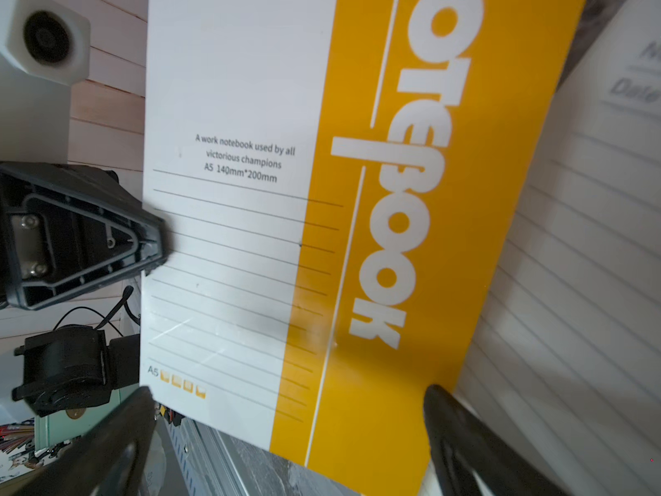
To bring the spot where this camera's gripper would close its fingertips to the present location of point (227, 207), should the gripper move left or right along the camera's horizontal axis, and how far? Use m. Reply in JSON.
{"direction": "left", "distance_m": 0.028}

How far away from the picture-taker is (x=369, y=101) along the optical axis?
0.295 ft

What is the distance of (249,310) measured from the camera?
0.114 m

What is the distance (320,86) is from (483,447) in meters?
0.105

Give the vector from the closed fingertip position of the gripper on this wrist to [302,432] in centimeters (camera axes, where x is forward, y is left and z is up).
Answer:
(2.5, -0.1, -2.5)

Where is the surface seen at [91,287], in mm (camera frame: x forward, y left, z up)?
(108, 106, -17)

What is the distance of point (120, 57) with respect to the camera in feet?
1.422

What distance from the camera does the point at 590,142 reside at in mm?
99

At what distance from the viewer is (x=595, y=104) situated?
0.098 m

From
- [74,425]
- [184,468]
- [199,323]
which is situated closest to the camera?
[199,323]

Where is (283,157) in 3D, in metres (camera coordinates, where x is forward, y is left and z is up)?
(0.098, 0.018, 0.030)

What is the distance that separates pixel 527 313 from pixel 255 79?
12.4 centimetres

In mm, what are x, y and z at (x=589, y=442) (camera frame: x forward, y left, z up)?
(101, -80, -57)

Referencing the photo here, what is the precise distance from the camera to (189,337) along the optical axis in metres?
0.125

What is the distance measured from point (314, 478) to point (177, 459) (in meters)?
0.281

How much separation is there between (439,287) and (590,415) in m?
0.059

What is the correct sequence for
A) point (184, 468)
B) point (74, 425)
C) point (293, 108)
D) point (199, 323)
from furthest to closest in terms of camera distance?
point (74, 425), point (184, 468), point (199, 323), point (293, 108)

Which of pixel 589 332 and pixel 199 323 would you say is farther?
pixel 199 323

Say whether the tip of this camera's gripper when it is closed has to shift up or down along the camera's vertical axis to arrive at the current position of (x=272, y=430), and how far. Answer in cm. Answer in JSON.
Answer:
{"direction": "down", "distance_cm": 2.7}

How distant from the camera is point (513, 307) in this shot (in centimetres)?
11.2

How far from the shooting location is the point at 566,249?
0.338 ft

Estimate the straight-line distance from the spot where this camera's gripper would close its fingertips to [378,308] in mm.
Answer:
42

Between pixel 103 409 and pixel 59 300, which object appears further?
pixel 103 409

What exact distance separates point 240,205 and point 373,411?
91mm

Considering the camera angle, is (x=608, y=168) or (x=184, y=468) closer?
(x=608, y=168)

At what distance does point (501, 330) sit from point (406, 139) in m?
0.077

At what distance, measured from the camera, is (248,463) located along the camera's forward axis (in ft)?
0.770
